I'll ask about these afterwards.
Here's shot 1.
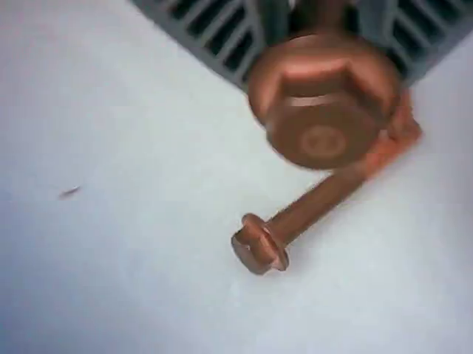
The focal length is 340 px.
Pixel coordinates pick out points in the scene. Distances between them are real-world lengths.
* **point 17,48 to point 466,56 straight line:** 0.283 m
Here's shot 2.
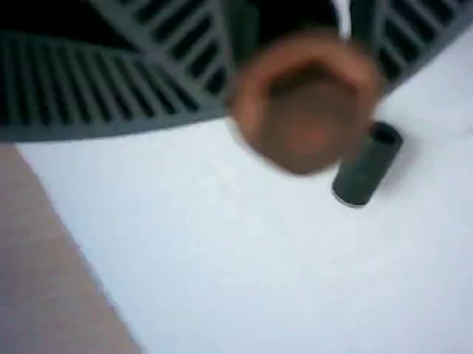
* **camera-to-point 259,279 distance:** 0.269 m
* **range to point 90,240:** 0.231 m
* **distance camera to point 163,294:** 0.237 m
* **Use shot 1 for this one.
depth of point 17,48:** 0.224 m
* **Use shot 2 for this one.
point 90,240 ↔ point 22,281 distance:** 0.045 m
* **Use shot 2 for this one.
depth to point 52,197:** 0.233 m
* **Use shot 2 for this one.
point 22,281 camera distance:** 0.209 m
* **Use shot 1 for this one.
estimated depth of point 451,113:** 0.210 m
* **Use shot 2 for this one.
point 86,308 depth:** 0.218 m
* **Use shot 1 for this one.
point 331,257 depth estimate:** 0.246 m
